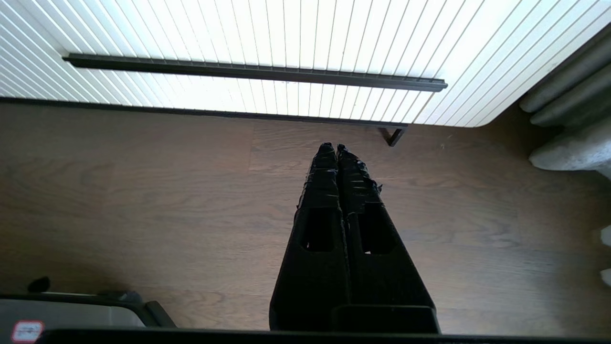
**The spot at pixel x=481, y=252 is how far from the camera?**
66.8 centimetres

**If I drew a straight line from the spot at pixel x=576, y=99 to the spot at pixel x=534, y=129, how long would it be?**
11.3 centimetres

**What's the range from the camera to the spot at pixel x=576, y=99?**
67.8 centimetres

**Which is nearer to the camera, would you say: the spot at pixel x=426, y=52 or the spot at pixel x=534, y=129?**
The spot at pixel x=426, y=52

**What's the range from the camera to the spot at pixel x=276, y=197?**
69.5 centimetres

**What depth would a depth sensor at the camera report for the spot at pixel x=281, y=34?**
42.2 centimetres

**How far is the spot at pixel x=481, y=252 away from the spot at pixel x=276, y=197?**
46.3 centimetres

